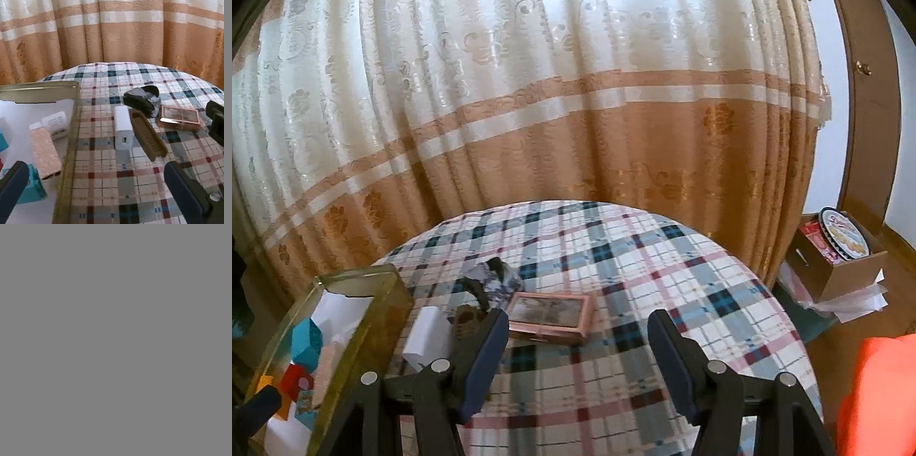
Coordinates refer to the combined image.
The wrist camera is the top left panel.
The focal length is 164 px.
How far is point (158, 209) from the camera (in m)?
0.150
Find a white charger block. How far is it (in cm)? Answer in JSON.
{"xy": [123, 129], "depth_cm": 20.1}
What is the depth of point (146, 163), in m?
0.201
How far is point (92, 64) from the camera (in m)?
0.439
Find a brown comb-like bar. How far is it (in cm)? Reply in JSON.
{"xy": [150, 136], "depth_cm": 22.2}
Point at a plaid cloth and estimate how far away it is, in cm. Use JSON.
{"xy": [127, 190], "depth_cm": 17.6}
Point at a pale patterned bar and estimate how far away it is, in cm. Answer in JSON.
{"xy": [44, 154], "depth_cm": 16.3}
